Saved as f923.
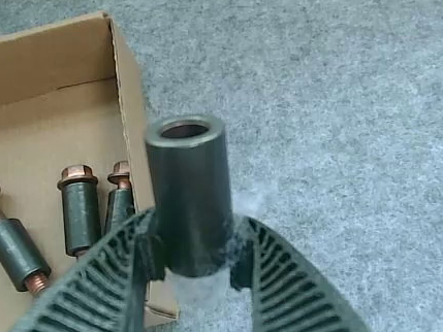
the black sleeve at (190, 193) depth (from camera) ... 103 mm
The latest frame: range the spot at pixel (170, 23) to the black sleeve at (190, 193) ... 206 mm
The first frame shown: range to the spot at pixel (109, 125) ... 264 mm
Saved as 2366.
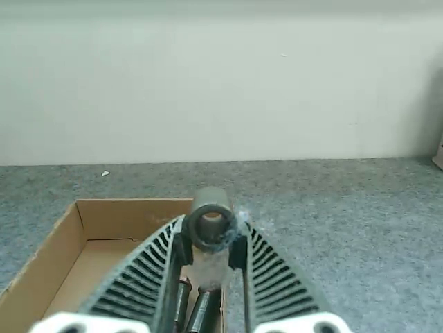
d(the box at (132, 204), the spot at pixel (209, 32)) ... 230 mm
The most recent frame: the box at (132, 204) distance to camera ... 305 mm
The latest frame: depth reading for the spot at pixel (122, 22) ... 382 mm
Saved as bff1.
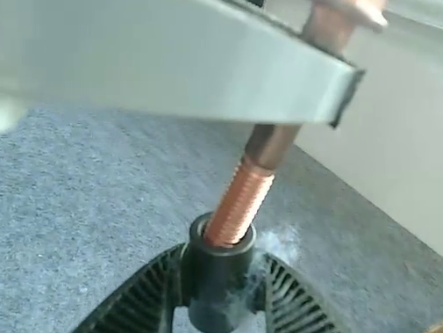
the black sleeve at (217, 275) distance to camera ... 109 mm
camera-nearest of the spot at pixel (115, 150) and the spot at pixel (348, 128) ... the spot at pixel (115, 150)
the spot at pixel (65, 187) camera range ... 409 mm
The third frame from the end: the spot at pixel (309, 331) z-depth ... 87 mm
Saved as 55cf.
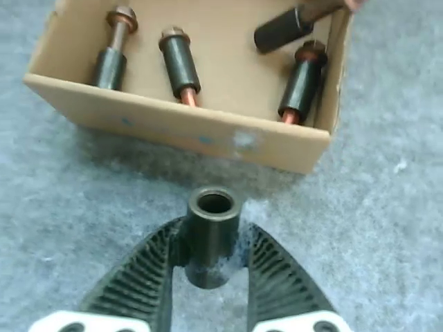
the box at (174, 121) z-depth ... 154 mm
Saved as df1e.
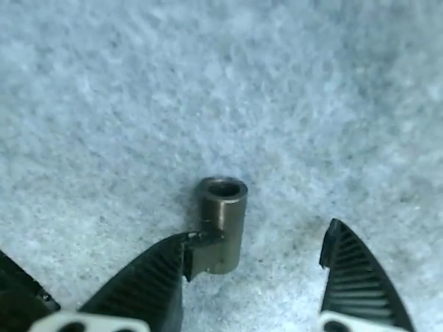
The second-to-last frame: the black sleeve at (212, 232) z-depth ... 104 mm
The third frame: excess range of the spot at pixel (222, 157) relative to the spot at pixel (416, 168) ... 75 mm
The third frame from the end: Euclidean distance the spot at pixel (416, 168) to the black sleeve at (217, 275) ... 463 mm
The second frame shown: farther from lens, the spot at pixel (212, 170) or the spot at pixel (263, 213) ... the spot at pixel (212, 170)
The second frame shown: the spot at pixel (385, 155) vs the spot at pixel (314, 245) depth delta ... 154 mm
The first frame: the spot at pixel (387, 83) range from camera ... 248 mm
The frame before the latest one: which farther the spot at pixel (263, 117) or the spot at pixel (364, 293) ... the spot at pixel (263, 117)
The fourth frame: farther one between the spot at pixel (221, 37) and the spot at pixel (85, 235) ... the spot at pixel (221, 37)
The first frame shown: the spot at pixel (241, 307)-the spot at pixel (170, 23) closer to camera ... the spot at pixel (241, 307)
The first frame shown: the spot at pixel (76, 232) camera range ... 225 mm
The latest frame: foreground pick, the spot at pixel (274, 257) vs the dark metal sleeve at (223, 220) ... the dark metal sleeve at (223, 220)
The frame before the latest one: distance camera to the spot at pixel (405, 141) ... 186 mm
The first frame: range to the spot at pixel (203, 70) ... 269 mm
